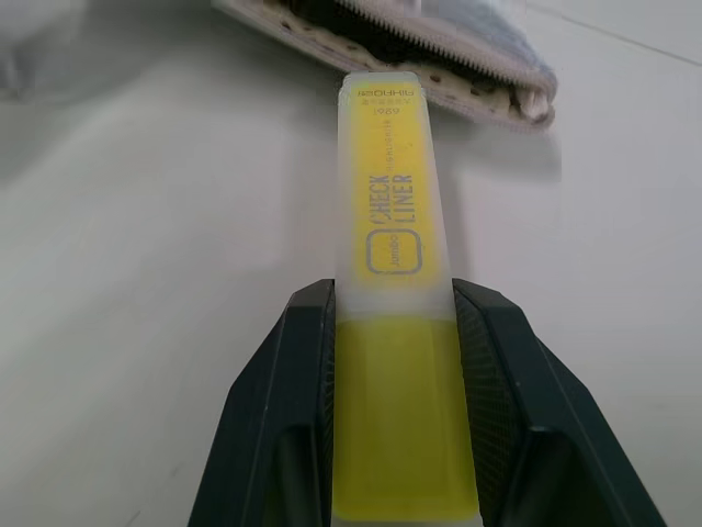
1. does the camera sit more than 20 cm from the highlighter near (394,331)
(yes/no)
no
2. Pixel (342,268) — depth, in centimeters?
About 9.2 cm.
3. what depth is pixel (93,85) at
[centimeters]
About 15.4 cm.
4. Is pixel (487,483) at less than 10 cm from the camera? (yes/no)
yes
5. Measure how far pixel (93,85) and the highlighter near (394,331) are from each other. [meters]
Just about 0.144 m.
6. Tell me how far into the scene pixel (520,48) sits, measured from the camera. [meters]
About 0.136 m.
